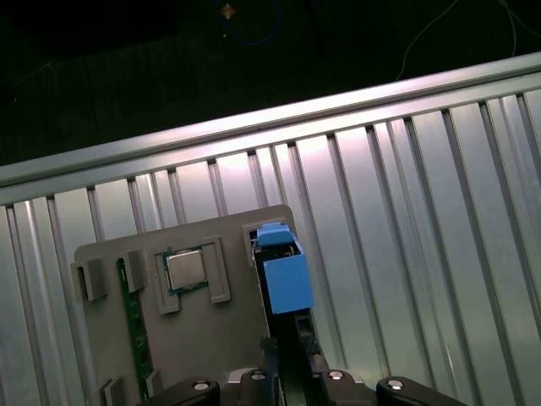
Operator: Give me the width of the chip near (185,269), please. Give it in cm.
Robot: Something like 3.2 cm.
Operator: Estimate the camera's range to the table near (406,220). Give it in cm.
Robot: Roughly 32.4 cm.
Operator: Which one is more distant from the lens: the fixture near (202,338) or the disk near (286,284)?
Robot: That's the fixture.
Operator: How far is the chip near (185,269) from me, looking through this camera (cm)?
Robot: About 30.0 cm from the camera.
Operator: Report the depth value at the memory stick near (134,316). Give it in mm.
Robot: About 291 mm.
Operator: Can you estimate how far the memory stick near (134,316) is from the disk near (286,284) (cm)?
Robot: Roughly 18.9 cm.
